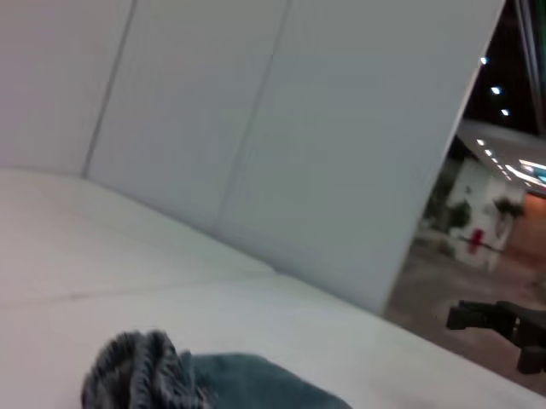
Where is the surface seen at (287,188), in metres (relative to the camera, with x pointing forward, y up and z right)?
(0.988, 0.035, 0.039)

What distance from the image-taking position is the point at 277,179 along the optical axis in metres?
0.998

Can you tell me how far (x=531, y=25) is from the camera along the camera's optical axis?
3.534 m

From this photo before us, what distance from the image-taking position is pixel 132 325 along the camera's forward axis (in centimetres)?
52.9

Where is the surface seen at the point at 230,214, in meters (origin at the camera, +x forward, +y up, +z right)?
(1.047, -0.014, -0.074)

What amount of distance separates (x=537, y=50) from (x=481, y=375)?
3.573 m

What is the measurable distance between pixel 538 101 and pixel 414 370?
411.6cm

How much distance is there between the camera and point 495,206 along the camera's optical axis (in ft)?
14.497

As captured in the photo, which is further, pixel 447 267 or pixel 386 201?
pixel 447 267

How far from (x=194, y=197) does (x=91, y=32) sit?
39.5 cm

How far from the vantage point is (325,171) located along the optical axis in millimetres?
954

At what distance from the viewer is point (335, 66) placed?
95.0cm

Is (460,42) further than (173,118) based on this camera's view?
No

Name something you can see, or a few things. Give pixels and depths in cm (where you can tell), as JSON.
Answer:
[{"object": "ruffled band", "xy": [137, 371]}, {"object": "shorts", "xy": [231, 384], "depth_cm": 45.6}]

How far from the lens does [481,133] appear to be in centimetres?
442.7

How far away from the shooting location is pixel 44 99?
3.448 ft

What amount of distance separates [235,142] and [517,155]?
3931 mm

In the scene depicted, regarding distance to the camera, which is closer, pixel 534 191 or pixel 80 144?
pixel 80 144
